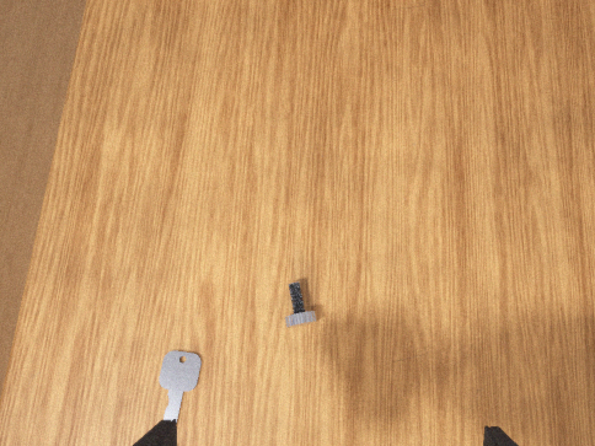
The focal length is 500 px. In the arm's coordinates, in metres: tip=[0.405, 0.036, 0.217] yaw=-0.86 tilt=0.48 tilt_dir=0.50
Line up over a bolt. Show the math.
Bolt: at (299, 309)
Going straight down, the gripper lands at: (308, 411)
Offset right in the image ≈ -0.009 m
Offset up in the image ≈ 0.060 m
Image right, in the arm's axes = (cos(yaw), sin(yaw)) = (cos(-0.86), sin(-0.86)) = (0.652, -0.758)
Image up, in the arm's axes = (-sin(yaw), cos(yaw)) = (0.758, 0.652)
Move = offset right × image right + offset up × image up = -0.009 × (0.652, -0.758) + 0.060 × (0.758, 0.652) = (0.040, 0.046) m
Target = tip + move = (0.405, 0.036) + (0.040, 0.046) = (0.445, 0.082) m
Length of the move = √(0.040² + 0.046²) = 0.061 m
Lined up before the move (within 0.02 m)? 0.061 ≥ 0.02, so no
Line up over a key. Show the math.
Key: at (178, 379)
Going straight down, the gripper lands at: (308, 411)
Offset right in the image ≈ -0.079 m
Offset up in the image ≈ 0.018 m
Image right, in the arm's axes = (cos(yaw), sin(yaw)) = (cos(-0.86), sin(-0.86)) = (0.652, -0.758)
Image up, in the arm's axes = (-sin(yaw), cos(yaw)) = (0.758, 0.652)
Move = offset right × image right + offset up × image up = -0.079 × (0.652, -0.758) + 0.018 × (0.758, 0.652) = (-0.038, 0.072) m
Target = tip + move = (0.405, 0.036) + (-0.038, 0.072) = (0.367, 0.108) m
Length of the move = √((-0.038)² + 0.072²) = 0.081 m
Lined up before the move (within 0.02 m)? 0.081 ≥ 0.02, so no
